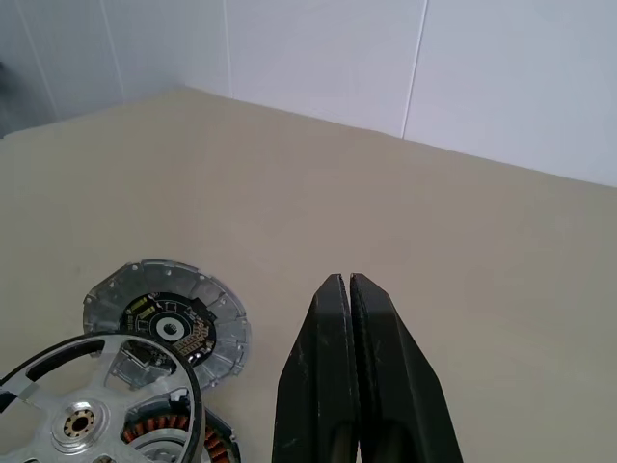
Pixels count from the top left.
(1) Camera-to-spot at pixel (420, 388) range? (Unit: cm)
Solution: The scene depth at the spot at pixel (420, 388) is 6.5 centimetres.
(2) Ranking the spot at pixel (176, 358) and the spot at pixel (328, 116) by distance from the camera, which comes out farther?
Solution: Looking at the spot at pixel (176, 358) and the spot at pixel (328, 116), the one further back is the spot at pixel (328, 116).
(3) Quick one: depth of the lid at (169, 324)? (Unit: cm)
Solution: The distance from the camera to the lid at (169, 324) is 19.3 centimetres.
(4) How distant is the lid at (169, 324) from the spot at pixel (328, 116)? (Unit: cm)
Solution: In the real scene, the spot at pixel (328, 116) and the lid at (169, 324) are separated by 50.3 centimetres, point to point.
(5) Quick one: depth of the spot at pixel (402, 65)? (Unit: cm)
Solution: The distance from the camera to the spot at pixel (402, 65) is 53.3 centimetres.
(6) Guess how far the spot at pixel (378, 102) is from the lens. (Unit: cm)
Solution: From the viewpoint of this photo, the spot at pixel (378, 102) is 57.3 centimetres away.
